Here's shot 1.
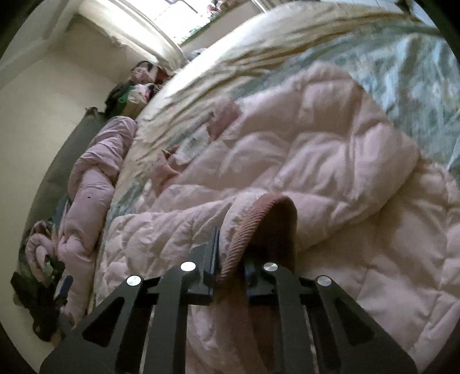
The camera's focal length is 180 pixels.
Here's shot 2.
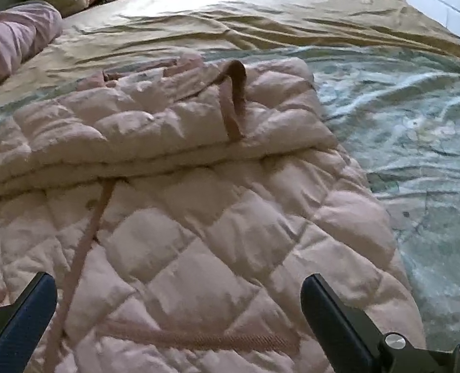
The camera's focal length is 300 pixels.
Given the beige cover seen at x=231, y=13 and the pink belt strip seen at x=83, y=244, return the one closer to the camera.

The pink belt strip

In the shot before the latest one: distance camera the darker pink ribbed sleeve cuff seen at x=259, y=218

Approx. 93 mm

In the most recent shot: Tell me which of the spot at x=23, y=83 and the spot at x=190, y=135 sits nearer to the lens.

The spot at x=190, y=135

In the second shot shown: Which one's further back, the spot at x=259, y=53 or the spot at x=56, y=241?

The spot at x=259, y=53

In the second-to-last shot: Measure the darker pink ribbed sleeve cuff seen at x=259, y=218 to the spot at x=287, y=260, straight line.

Approx. 49 mm

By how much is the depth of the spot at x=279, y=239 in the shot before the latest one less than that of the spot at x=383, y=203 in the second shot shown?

161 mm

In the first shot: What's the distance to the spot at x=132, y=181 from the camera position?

Approx. 617 mm

